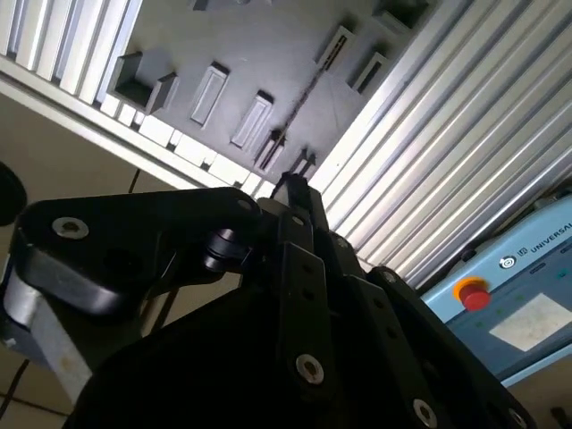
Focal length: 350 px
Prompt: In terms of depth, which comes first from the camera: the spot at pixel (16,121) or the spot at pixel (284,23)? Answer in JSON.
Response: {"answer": "spot at pixel (284,23)"}

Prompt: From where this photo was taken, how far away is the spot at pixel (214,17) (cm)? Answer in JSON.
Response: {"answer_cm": 29.4}

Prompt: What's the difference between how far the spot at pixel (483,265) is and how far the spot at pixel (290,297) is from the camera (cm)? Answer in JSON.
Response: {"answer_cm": 29.5}

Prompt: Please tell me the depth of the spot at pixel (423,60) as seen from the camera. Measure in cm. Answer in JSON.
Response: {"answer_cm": 31.4}

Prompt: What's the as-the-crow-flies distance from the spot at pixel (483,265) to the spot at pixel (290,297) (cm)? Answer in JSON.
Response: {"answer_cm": 36.4}

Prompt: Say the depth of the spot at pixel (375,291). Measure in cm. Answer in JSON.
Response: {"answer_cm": 9.8}

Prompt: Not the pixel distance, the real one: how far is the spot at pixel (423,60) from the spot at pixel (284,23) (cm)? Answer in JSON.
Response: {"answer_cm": 12.7}

